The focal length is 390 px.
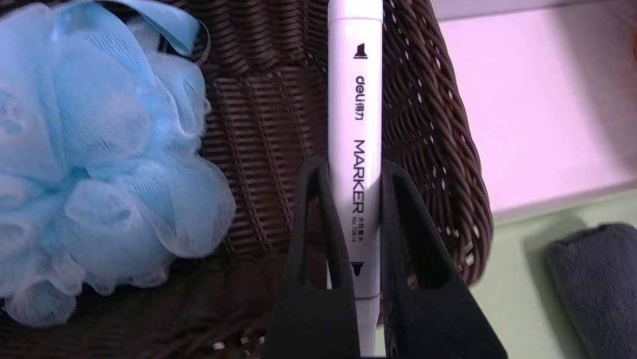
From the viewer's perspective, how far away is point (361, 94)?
4.21 inches

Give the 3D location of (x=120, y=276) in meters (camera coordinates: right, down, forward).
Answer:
(-0.095, 0.047, 0.188)

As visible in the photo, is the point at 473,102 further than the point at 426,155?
Yes

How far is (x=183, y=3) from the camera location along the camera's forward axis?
0.712ft

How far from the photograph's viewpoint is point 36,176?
0.151 m

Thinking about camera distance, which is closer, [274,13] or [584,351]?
[274,13]

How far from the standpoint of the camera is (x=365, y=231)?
11.3 cm

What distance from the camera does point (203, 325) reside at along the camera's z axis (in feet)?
0.534

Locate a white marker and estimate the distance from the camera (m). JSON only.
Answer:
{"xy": [355, 112], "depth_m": 0.108}

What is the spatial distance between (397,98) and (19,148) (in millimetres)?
177

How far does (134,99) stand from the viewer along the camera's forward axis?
0.546 ft

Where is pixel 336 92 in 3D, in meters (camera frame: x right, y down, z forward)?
(0.005, -0.024, 0.108)

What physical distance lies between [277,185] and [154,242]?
10.2 cm

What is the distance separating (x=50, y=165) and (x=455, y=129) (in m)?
0.175

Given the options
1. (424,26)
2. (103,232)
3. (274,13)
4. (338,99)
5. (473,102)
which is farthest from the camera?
(473,102)

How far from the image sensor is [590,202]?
0.297 m

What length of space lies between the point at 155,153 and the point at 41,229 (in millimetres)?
53

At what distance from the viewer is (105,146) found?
162 millimetres
